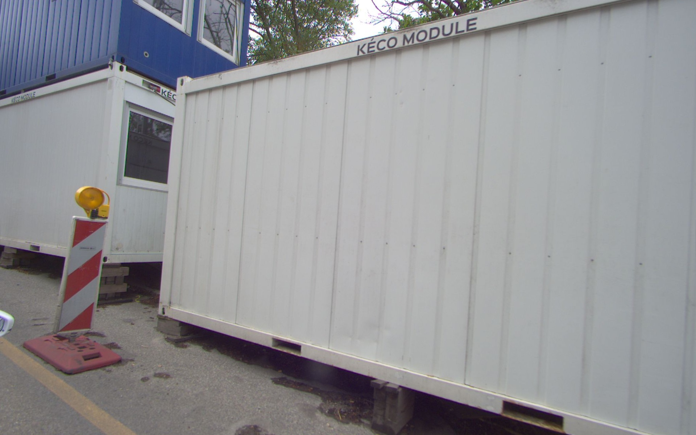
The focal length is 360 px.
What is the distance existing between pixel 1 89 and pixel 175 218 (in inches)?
240

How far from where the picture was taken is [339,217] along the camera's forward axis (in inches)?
124

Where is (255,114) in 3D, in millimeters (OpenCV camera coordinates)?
(-976, -1130, 3712)

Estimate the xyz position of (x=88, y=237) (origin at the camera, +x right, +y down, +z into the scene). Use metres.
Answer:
(-2.42, 0.09, 3.31)

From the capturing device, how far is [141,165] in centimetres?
745

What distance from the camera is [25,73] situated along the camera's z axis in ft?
21.7

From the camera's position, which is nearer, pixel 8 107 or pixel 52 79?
pixel 52 79

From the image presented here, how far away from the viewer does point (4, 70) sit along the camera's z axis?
709 cm

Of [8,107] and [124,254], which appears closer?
[124,254]

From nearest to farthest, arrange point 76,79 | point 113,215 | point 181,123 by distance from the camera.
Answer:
point 181,123 < point 113,215 < point 76,79

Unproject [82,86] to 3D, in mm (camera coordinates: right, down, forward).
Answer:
(-4153, -2103, 5568)

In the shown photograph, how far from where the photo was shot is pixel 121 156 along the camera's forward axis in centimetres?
527

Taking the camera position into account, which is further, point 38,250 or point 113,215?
point 38,250

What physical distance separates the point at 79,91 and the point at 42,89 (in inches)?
46.3

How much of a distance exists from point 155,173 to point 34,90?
2.33 m

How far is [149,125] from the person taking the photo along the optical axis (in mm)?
8058

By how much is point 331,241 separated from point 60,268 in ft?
22.2

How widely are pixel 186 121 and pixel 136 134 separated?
18.2 feet

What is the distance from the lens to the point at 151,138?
8.47 m

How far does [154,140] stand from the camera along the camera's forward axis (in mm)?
8333

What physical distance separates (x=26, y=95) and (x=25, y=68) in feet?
1.87

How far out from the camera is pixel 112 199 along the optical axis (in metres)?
5.18

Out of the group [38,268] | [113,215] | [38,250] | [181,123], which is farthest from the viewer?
[38,268]
